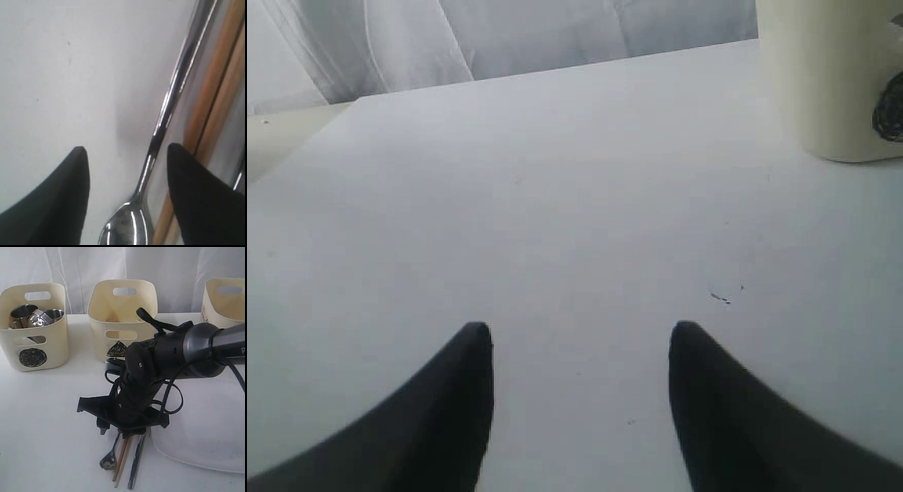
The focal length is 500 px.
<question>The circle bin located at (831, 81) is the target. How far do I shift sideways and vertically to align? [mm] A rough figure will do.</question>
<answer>right 180 millimetres / up 39 millimetres</answer>
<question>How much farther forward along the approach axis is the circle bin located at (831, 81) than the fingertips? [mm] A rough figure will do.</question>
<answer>roughly 271 millimetres</answer>
